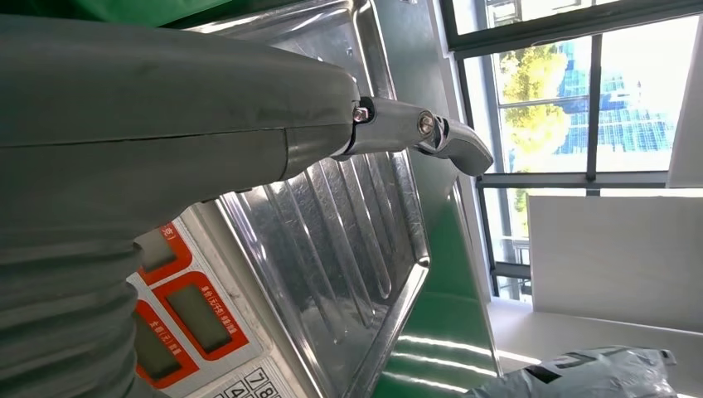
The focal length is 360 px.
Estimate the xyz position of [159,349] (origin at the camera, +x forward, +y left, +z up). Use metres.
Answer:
(0.201, 0.111, -0.084)

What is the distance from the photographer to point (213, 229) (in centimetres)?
19.4

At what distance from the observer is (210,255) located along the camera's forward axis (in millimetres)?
196

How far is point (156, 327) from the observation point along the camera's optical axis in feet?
0.644

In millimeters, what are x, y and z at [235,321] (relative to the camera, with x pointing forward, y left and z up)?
(215, 72, -73)

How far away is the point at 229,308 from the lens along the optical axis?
211 mm

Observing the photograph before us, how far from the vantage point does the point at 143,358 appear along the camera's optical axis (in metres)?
0.199

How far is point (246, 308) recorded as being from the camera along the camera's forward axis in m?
0.216

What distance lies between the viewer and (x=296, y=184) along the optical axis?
0.250m

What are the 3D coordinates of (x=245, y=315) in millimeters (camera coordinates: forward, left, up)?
(217, 66, -70)

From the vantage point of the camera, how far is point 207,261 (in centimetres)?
19.6

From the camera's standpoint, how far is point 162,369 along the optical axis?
206mm
